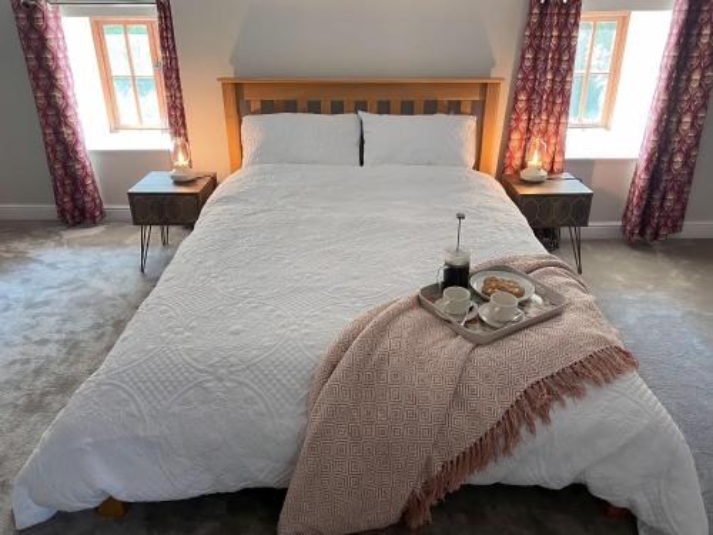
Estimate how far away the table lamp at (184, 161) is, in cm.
341.8
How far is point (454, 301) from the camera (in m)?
1.688
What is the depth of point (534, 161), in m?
3.357
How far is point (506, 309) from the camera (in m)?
1.653
